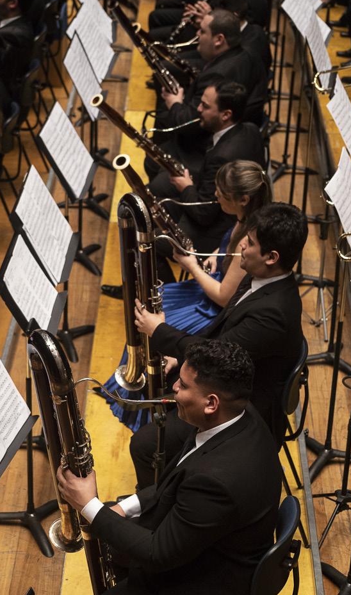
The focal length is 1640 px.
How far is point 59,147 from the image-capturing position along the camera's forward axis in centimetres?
684

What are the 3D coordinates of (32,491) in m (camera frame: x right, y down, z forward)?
(-0.50, 0.68, 5.77)

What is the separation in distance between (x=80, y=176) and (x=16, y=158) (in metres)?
4.01

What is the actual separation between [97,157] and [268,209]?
17.6 feet

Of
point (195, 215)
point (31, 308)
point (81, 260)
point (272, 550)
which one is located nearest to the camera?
point (272, 550)

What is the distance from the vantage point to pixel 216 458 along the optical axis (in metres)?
3.85

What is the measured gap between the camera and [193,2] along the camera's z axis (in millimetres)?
12048

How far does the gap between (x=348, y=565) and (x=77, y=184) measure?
2138 mm

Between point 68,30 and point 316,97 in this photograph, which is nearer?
point 68,30

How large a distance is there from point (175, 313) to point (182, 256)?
0.24 meters

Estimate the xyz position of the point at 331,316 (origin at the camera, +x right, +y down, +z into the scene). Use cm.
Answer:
(75, 9, 793)

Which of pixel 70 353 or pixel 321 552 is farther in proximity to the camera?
pixel 70 353

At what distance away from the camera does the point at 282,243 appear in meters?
5.13

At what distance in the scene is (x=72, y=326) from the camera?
26.5ft

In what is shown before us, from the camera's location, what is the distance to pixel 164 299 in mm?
6859

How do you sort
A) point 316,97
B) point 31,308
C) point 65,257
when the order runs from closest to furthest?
point 31,308
point 65,257
point 316,97

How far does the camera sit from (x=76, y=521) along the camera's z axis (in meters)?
4.50

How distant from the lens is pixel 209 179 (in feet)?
23.9

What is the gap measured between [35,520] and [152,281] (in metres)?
1.01

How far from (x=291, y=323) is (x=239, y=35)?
422cm

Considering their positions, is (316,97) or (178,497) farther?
(316,97)

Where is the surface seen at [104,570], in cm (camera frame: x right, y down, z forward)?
(-20, 76, 454)

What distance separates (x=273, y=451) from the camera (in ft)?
13.2
